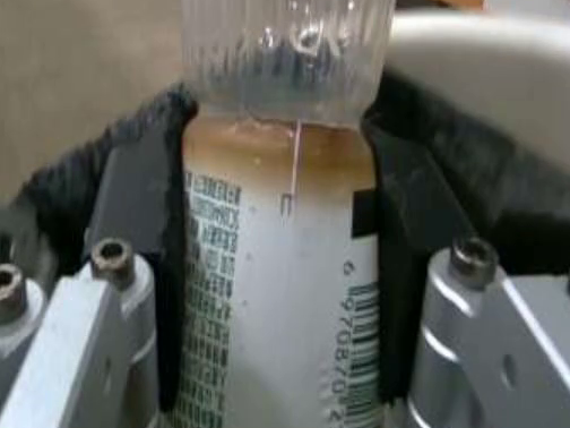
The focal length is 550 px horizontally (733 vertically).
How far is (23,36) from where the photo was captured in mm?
1446

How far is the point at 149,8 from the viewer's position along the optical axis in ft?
5.624

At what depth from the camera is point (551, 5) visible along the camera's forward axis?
1211mm

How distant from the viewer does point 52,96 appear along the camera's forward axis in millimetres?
1200

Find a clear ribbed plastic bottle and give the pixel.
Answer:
[288, 79]
